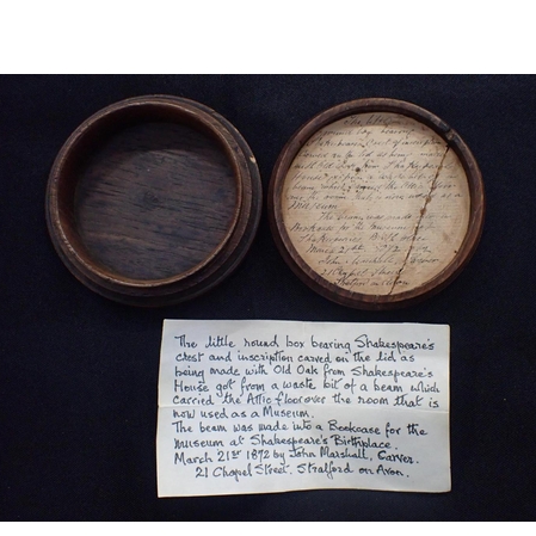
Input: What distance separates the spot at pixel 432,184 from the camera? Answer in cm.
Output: 34.4 centimetres
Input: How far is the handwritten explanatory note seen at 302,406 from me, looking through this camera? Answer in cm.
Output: 35.5 centimetres
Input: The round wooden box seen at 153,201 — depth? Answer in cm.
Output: 35.0 centimetres
